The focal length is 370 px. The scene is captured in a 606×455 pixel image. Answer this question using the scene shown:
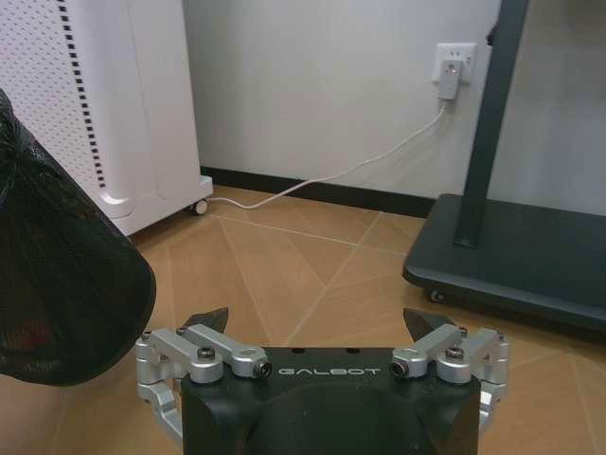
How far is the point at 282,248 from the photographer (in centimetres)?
86.4

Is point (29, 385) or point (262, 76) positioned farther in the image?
point (262, 76)

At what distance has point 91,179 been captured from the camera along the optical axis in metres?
0.736

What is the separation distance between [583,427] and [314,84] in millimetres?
907

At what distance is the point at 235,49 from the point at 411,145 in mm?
580

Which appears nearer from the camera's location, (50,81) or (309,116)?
(50,81)

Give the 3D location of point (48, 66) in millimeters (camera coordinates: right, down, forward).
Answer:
(-453, -299, 666)

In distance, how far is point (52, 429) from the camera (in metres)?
0.441

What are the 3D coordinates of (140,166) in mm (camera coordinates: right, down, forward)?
(-337, -139, 786)

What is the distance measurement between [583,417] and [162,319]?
61.3 centimetres

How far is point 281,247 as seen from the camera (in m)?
0.869

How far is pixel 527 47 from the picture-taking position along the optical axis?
0.784m

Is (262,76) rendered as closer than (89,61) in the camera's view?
No

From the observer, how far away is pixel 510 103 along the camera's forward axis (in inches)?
32.78

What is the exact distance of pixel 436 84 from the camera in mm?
883

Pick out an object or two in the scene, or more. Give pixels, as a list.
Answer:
- bin (66, 284)

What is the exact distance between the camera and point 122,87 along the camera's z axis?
0.710 metres

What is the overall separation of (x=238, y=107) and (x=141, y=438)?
0.950 meters
